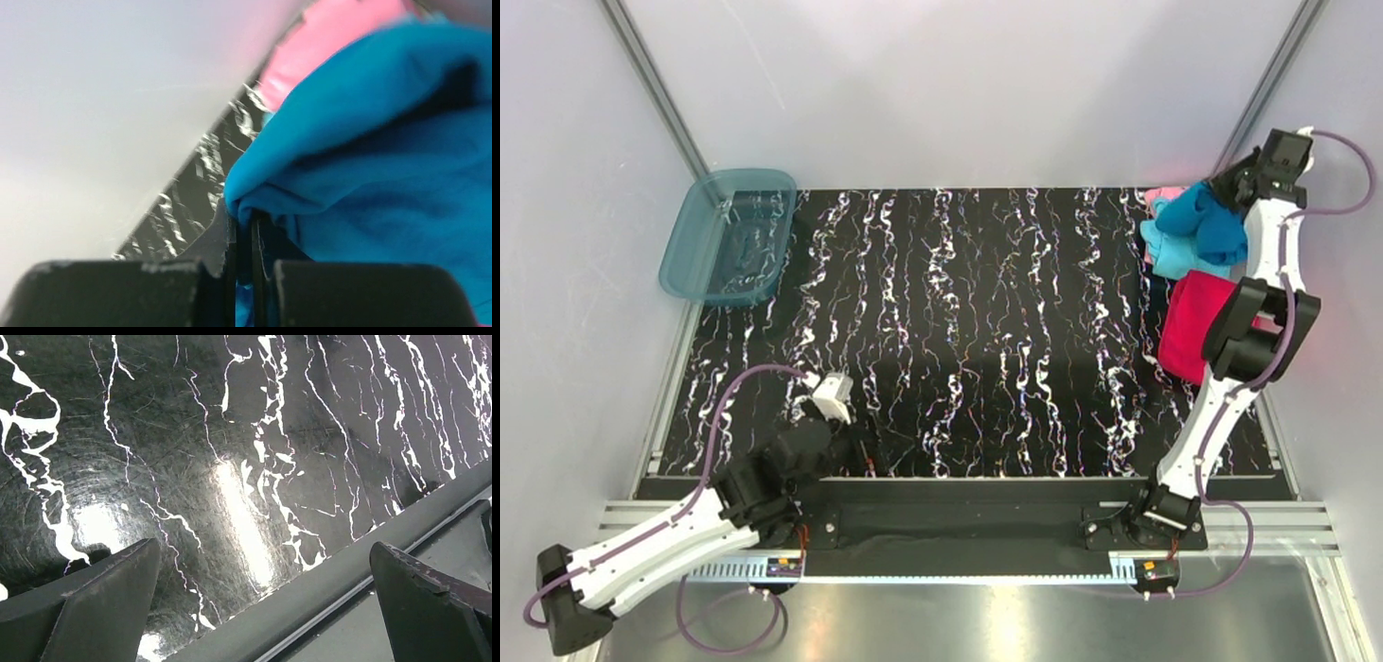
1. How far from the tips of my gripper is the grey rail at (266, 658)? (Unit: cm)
About 12.0 centimetres
